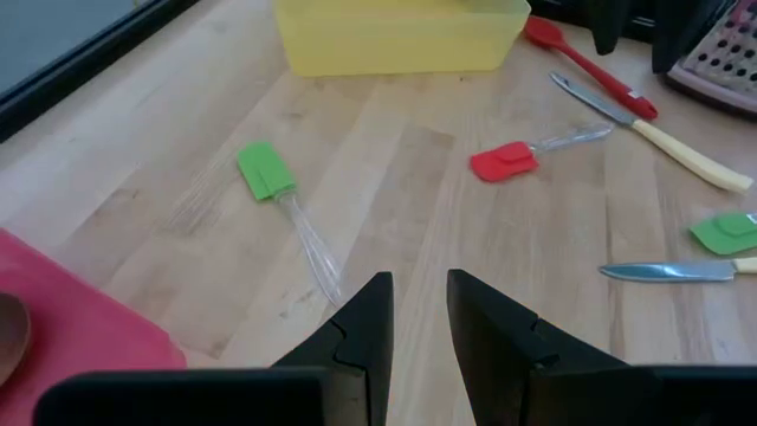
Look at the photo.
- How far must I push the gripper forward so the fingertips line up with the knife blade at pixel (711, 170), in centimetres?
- 24.7 cm
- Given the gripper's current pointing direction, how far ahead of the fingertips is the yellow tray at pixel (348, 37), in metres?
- 0.302 m
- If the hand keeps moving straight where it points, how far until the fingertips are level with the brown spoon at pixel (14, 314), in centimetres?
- 8.9 cm
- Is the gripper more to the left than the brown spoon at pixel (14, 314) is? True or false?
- false
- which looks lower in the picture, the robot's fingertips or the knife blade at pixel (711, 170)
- the robot's fingertips
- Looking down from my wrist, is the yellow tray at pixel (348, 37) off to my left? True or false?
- true
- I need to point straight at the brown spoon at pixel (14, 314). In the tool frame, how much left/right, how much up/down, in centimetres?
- left: 22.2 cm, down: 7.2 cm
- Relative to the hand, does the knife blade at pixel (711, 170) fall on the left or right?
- right
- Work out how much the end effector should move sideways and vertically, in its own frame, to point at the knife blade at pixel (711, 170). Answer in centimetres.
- right: 29.3 cm, down: 2.4 cm
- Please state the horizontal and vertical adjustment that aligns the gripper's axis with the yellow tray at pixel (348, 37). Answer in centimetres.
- left: 4.3 cm, up: 9.2 cm
